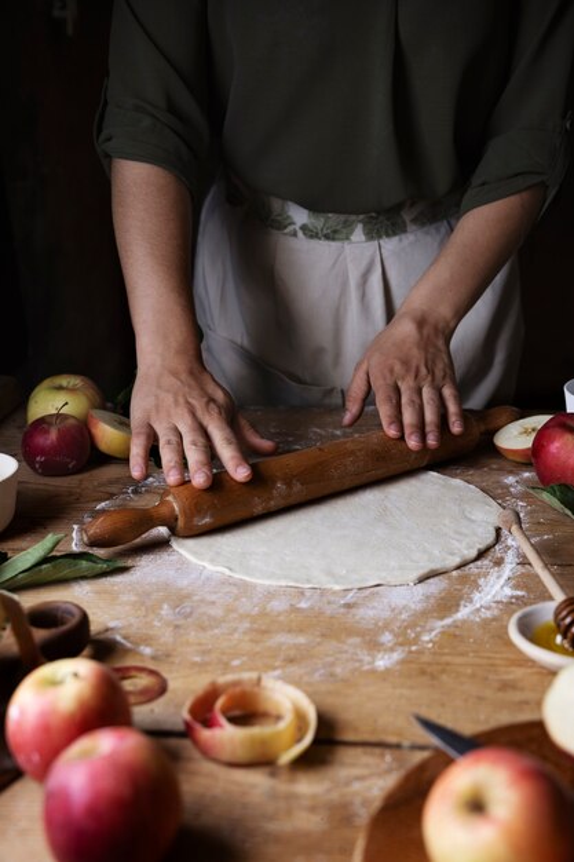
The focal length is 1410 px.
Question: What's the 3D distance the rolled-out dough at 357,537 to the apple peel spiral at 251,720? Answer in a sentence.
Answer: I'd say 0.30 meters.

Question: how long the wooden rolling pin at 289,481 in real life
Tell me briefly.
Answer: About 0.42 meters.

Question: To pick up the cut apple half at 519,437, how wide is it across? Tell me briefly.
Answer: Roughly 0.06 meters.

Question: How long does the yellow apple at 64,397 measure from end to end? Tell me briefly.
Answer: Probably 0.08 meters.

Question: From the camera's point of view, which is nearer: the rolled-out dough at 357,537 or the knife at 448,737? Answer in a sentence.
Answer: The closer one is the knife.

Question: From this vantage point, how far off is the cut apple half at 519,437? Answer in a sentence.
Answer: That's 1.43 meters.

